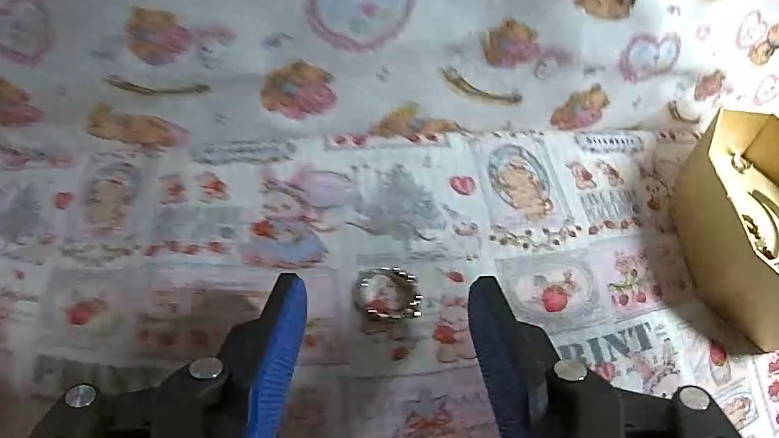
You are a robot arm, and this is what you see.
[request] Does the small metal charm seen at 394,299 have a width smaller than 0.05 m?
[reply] Yes
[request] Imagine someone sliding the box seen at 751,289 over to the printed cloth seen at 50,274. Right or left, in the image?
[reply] Left
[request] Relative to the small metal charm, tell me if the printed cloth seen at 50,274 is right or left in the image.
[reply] Left
